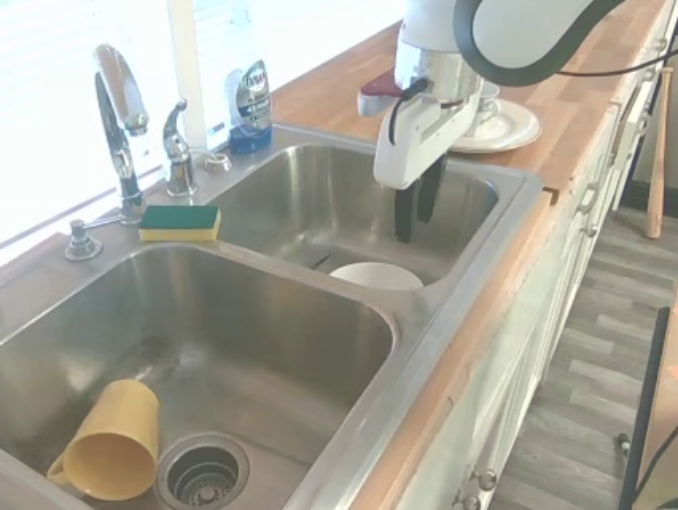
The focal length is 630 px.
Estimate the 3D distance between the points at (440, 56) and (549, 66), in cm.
13.3
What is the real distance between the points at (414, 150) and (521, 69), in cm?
14.5
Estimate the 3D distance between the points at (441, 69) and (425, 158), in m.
0.093
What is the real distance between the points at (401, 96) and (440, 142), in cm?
10.9
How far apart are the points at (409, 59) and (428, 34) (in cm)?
3.1
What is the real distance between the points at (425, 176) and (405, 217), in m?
0.073
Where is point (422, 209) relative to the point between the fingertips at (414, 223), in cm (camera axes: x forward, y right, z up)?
1.8, 1.3, 1.9
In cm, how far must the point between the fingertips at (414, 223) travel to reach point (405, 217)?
5.0
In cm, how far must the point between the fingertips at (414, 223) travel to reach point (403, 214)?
5.3
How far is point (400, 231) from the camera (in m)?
0.729
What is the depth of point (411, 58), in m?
0.619
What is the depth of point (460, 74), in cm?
61.4
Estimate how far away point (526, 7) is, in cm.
47.0
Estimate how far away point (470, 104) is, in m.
0.731
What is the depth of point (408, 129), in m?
0.599
